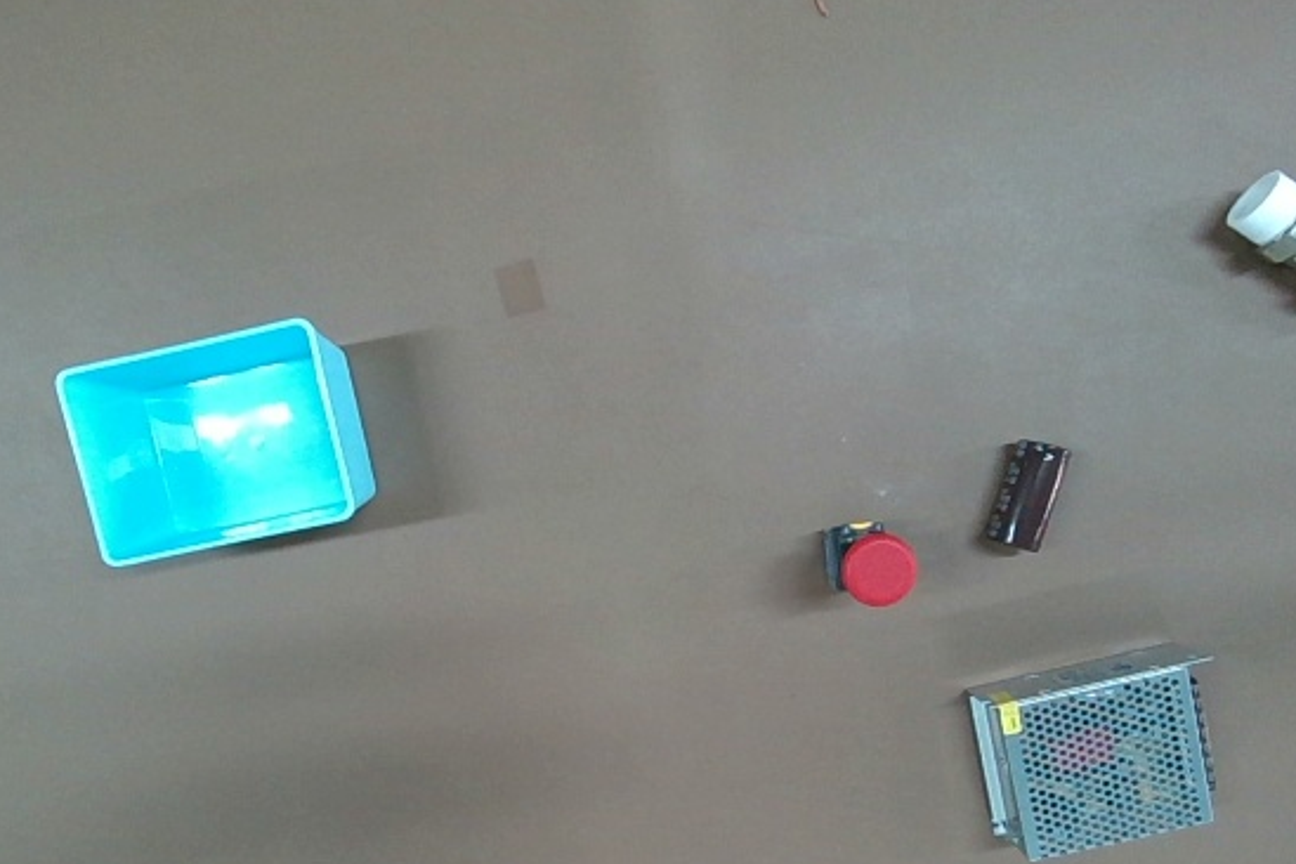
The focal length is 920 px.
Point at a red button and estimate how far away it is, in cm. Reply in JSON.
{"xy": [881, 567], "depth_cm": 47.9}
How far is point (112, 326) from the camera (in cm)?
55.2
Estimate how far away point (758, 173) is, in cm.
52.8
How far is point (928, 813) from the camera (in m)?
0.576
